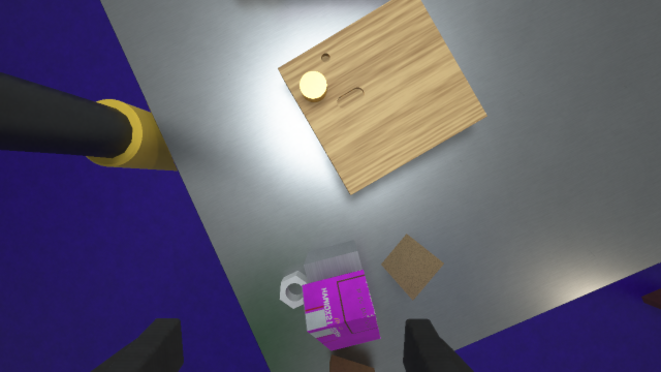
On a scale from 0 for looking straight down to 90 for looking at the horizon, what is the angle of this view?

About 2°.

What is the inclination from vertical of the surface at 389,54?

About 90°.

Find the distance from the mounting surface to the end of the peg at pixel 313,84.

About 16 mm.

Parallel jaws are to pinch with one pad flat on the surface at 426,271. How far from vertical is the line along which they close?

About 63°.

